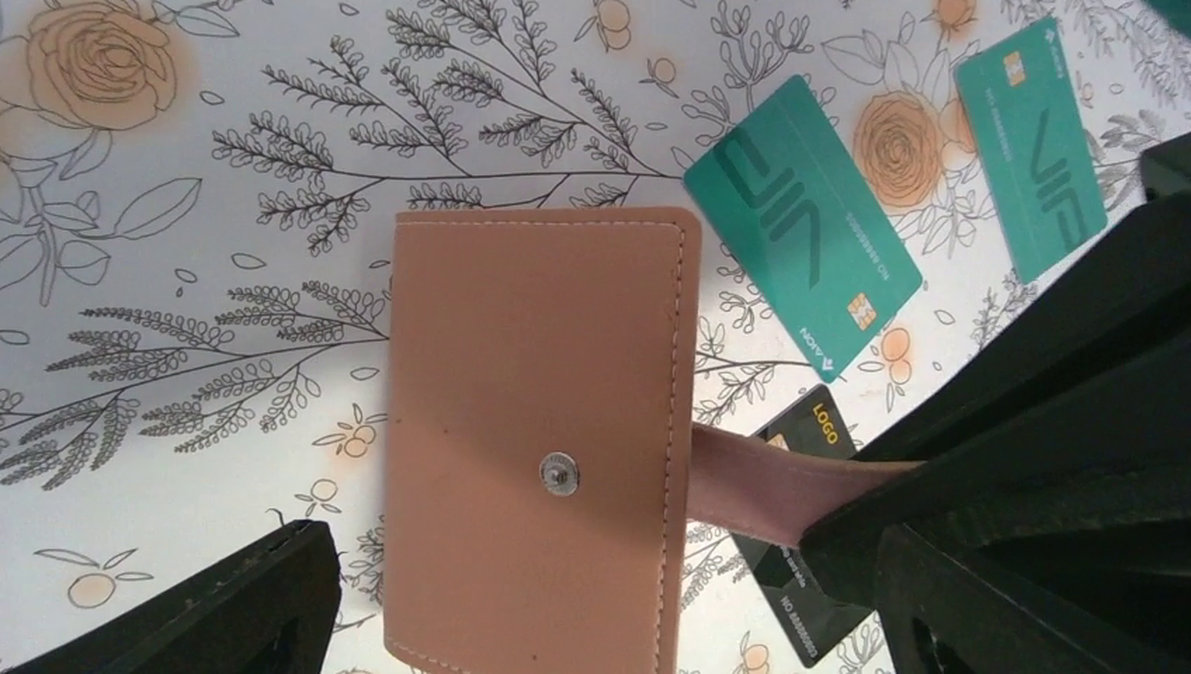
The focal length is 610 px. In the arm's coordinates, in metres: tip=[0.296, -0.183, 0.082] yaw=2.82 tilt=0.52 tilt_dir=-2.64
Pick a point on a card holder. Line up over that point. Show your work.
Card holder: at (544, 469)
Spot straight below the gripper: (562, 503)
Offset right in the picture: about -0.002 m
Offset up in the picture: about 0.006 m
Picture right, in the arm's axes = (cos(yaw), sin(yaw)) = (cos(2.82), sin(2.82)) = (-0.949, 0.316)
Picture up, in the arm's axes = (-sin(yaw), cos(yaw)) = (-0.316, -0.949)
Move = offset right * picture right + offset up * picture up = -0.002 * (-0.949, 0.316) + 0.006 * (-0.316, -0.949) = (0.000, -0.006) m
Target = tip + move = (0.296, -0.183) + (0.000, -0.006) = (0.296, -0.189) m
Distance to move = sqrt(0.000^2 + (-0.006)^2) = 0.006 m
Lined up to begin with (within 0.02 m)? 0.006 < 0.02, so yes
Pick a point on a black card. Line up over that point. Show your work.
Black card: at (808, 428)
Spot straight below the gripper: (562, 503)
Offset right in the picture: about 0.098 m
Offset up in the picture: about -0.004 m
Picture right, in the arm's axes = (cos(yaw), sin(yaw)) = (cos(2.82), sin(2.82)) = (-0.949, 0.316)
Picture up, in the arm's axes = (-sin(yaw), cos(yaw)) = (-0.316, -0.949)
Move = offset right * picture right + offset up * picture up = 0.098 * (-0.949, 0.316) + (-0.004) * (-0.316, -0.949) = (-0.092, 0.035) m
Target = tip + move = (0.296, -0.183) + (-0.092, 0.035) = (0.204, -0.148) m
Distance to move = sqrt((-0.092)^2 + 0.035^2) = 0.098 m
Lined up to begin with (within 0.02 m)? 0.098 >= 0.02, so no
